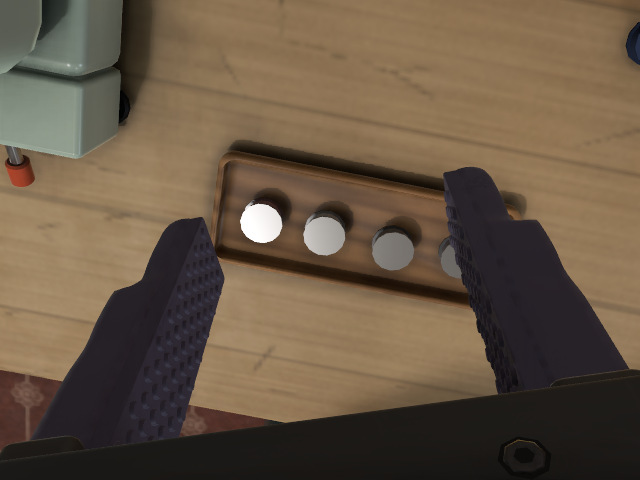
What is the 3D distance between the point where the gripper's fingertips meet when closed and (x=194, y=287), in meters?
0.038

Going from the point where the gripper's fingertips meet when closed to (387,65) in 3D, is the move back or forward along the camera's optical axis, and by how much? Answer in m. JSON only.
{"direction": "forward", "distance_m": 0.177}

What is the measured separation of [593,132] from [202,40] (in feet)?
0.740

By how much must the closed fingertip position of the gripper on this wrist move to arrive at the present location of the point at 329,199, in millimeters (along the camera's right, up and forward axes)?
(4, 21, 205)

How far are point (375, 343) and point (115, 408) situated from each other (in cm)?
31.5

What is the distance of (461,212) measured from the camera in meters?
0.125

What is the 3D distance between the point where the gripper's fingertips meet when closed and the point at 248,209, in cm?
20.2

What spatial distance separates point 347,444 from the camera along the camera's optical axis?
62 mm

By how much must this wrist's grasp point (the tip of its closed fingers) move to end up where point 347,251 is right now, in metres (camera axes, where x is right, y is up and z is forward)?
(0.015, -0.010, 0.217)

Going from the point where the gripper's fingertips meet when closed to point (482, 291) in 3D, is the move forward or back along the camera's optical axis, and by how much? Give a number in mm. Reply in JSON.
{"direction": "back", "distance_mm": 45}

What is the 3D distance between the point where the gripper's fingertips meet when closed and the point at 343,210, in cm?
20.8

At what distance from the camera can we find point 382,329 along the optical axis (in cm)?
39.5

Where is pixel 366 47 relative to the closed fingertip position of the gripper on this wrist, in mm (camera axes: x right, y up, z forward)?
(23, 102, 173)

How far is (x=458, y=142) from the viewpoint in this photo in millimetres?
344

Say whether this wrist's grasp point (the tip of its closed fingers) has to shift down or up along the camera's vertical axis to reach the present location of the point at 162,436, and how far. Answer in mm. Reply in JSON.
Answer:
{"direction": "down", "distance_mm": 38}

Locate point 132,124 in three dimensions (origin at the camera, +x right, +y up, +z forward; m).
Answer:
(-0.110, 0.068, 0.350)

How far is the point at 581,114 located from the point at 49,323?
363mm

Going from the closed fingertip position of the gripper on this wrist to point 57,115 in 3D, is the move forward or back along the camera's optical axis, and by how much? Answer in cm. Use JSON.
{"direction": "forward", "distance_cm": 13.6}

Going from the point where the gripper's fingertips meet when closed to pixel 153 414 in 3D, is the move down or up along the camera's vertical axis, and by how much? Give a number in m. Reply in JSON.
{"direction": "down", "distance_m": 0.034}

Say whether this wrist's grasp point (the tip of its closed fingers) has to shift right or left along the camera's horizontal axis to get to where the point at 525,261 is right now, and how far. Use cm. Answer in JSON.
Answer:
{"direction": "right", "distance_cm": 3.4}
